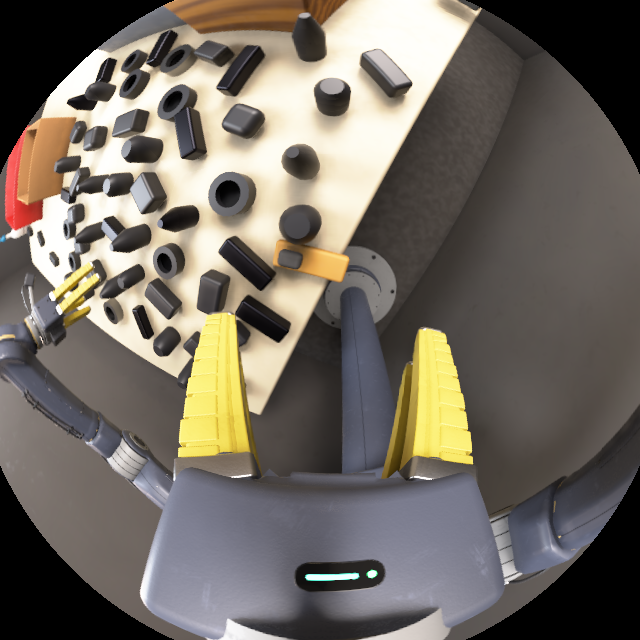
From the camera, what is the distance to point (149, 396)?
0.77 meters

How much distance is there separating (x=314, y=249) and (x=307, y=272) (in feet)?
0.17

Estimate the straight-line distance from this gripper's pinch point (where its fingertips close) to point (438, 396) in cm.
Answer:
8.4

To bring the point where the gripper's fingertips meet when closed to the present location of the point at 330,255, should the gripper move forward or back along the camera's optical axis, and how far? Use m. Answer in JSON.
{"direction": "forward", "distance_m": 0.277}

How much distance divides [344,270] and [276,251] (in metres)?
0.15

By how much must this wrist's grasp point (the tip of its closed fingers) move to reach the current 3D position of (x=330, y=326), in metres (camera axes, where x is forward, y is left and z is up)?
(1.282, -0.066, -0.026)

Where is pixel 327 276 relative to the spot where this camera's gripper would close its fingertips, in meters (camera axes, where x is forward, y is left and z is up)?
(0.301, -0.012, 0.111)

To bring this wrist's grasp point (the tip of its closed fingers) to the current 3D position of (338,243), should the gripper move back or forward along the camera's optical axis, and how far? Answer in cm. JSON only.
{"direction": "forward", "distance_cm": 28.6}

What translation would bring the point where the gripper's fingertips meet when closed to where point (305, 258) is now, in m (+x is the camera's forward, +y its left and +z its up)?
(0.283, 0.035, 0.146)

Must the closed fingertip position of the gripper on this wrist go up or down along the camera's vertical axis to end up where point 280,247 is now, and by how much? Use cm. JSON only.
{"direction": "up", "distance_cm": 16.9}

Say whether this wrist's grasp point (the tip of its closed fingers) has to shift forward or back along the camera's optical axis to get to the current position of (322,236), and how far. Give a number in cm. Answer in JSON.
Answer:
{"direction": "forward", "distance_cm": 28.1}

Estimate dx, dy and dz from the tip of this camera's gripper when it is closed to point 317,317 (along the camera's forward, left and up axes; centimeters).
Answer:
(125.1, 2.1, 3.5)

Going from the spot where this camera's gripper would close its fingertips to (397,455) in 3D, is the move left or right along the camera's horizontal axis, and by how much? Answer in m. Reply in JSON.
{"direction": "right", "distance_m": 0.032}

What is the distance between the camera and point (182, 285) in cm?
50.6

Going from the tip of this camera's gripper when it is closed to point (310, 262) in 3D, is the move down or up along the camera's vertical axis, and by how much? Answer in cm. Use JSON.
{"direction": "up", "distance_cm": 13.9}

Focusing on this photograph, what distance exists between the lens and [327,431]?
111.7 cm

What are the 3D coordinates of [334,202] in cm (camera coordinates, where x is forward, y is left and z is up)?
(38.6, -3.0, 24.0)

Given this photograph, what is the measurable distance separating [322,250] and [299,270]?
6.5 centimetres

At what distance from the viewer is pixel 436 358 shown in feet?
0.33

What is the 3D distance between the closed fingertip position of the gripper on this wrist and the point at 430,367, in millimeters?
72
